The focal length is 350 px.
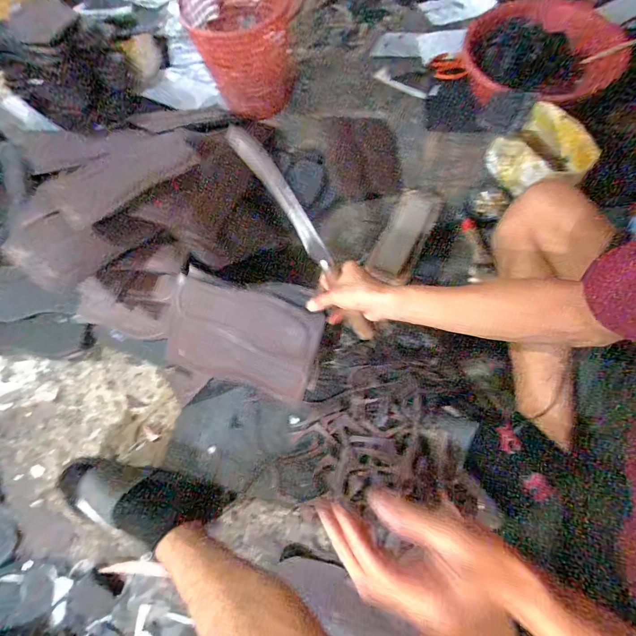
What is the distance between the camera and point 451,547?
264 millimetres

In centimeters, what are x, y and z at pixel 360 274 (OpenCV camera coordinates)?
(6.2, -6.3, 51.3)

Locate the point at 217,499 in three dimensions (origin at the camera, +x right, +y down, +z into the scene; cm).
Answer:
(-17.4, 31.3, 60.9)

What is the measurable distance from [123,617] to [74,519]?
0.584 feet

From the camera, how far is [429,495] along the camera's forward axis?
0.524 metres

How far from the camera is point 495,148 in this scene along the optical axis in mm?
723

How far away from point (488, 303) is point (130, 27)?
1.223 m

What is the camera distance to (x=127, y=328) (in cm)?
69.8

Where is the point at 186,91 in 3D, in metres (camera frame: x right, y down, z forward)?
(-0.379, -0.653, 1.017)

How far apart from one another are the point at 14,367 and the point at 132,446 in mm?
319

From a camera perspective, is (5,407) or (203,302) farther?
(5,407)

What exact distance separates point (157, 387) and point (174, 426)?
0.287 feet

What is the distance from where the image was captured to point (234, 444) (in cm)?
64.4

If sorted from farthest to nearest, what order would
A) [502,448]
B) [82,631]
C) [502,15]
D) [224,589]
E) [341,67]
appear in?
[341,67]
[502,15]
[82,631]
[502,448]
[224,589]

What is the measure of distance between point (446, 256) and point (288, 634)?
0.678 metres

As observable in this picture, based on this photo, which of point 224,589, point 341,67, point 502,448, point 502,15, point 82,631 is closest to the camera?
point 224,589

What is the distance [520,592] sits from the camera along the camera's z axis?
0.277 m

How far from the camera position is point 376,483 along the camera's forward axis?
0.564 metres

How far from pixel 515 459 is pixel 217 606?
0.412 metres

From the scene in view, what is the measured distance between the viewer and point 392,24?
3.552 feet

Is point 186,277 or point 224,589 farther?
point 186,277

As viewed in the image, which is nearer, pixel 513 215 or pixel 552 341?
pixel 552 341

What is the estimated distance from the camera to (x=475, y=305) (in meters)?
0.457
